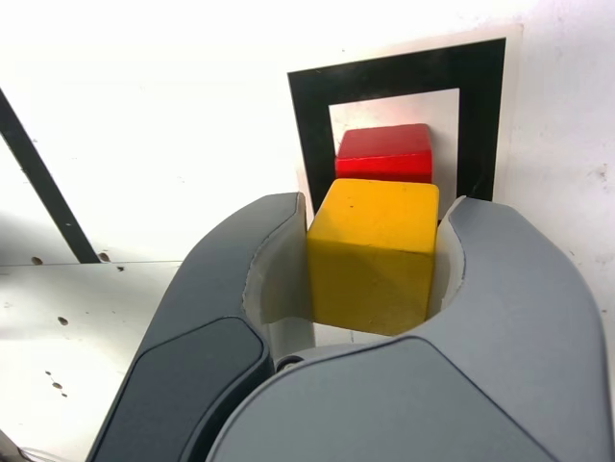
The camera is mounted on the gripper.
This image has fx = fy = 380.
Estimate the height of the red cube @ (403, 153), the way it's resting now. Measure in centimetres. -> 4.2 centimetres
